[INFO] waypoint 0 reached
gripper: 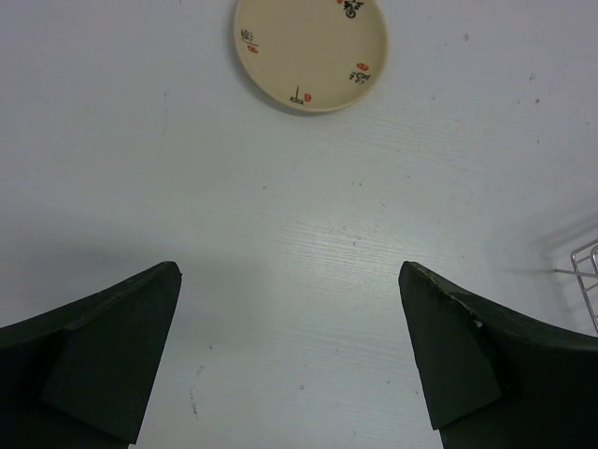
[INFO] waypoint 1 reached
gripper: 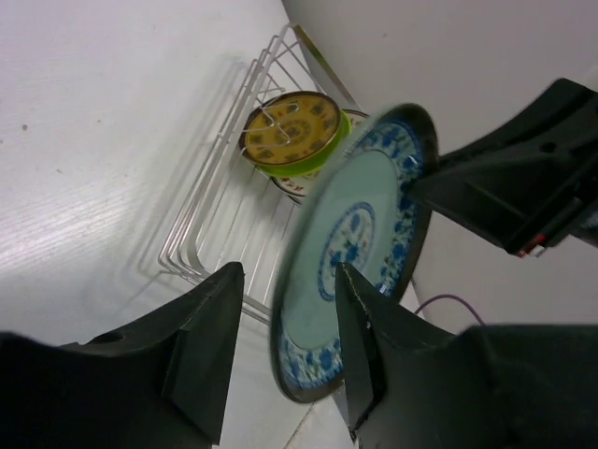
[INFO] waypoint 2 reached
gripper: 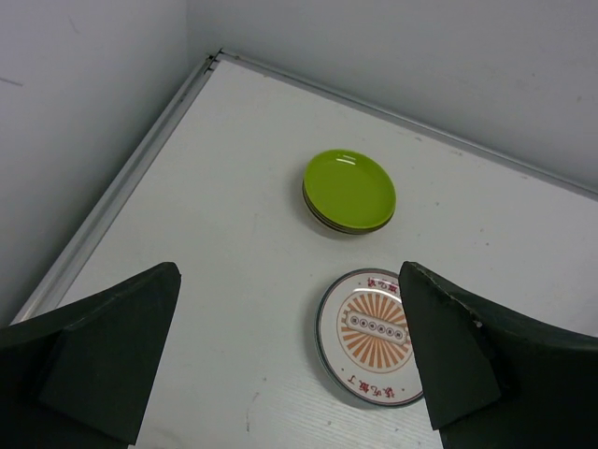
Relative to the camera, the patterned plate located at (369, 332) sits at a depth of 487 mm.
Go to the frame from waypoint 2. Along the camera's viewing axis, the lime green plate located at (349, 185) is 581 mm out.
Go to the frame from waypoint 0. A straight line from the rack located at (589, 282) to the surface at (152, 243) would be 455 mm long.
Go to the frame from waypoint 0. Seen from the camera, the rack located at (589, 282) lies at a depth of 390 mm.
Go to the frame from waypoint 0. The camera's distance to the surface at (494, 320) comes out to 83 mm.
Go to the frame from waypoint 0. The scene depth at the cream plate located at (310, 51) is 348 mm.
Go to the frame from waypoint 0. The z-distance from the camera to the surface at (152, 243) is 313 mm.
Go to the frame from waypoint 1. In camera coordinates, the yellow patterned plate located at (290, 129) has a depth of 511 mm.
